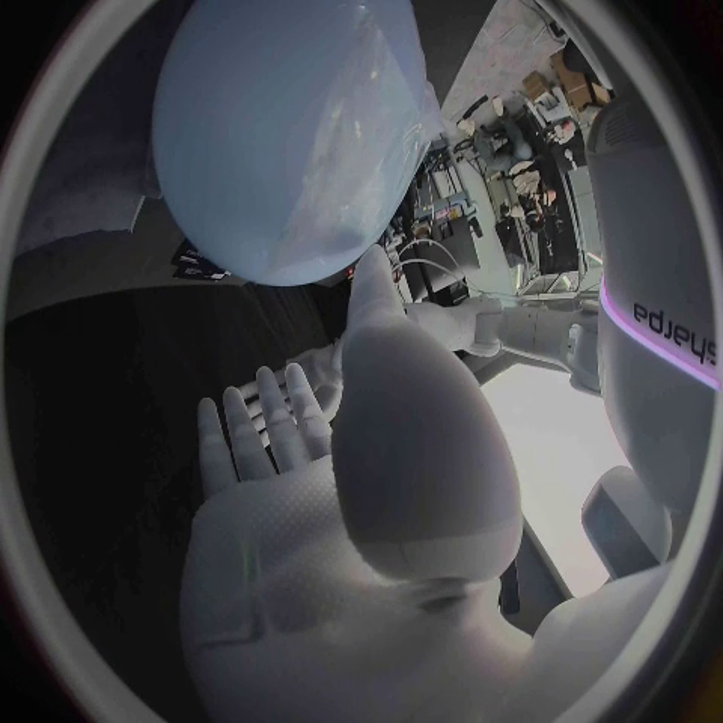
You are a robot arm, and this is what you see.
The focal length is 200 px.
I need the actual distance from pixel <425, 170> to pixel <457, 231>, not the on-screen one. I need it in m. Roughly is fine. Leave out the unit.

0.4

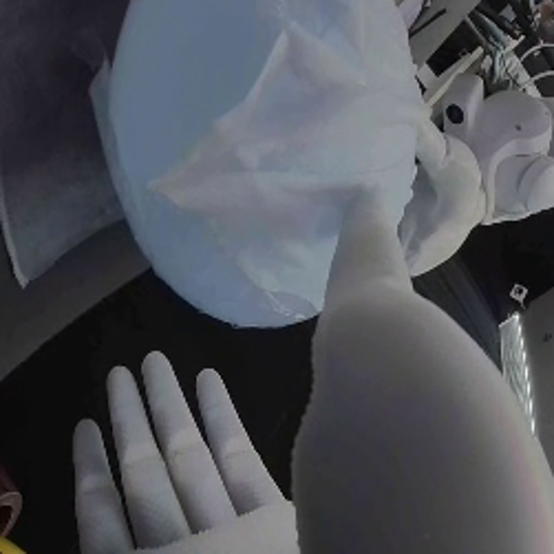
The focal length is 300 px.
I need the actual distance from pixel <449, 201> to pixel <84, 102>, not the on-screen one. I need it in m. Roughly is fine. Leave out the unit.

0.3

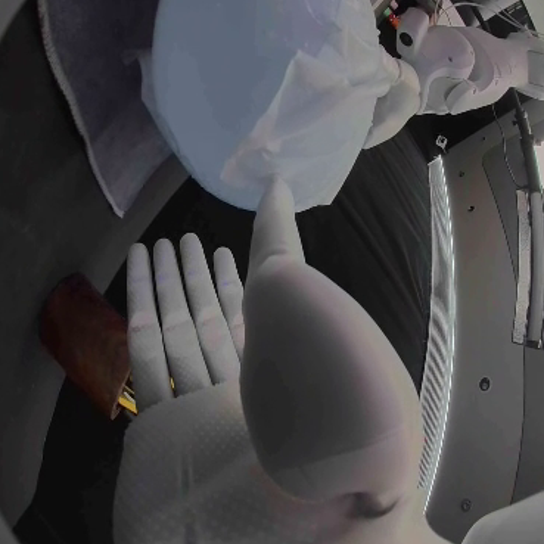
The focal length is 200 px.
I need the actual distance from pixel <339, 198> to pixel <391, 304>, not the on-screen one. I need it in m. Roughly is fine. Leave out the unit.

0.7

